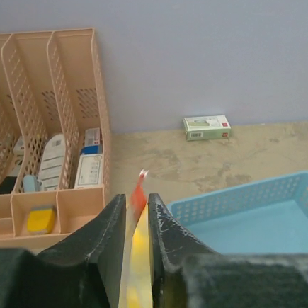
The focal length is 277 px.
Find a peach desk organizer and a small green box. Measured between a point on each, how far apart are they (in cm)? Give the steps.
Peach desk organizer: pixel (14, 143), depth ≈ 67.9 cm
Small green box: pixel (206, 127), depth ≈ 68.9 cm
Gap across the image ≈ 47.8 cm
Depth gap = 68.9 − 67.9 = 1.0 cm
Straight-line distance = √(gap across the image² + depth gap²) = √(47.8² + 1.0²) = 47.8 cm
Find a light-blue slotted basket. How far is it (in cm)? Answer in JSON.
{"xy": [262, 217], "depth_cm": 53.8}
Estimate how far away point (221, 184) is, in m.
0.60
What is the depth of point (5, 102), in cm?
64.0
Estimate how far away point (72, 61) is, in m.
0.59
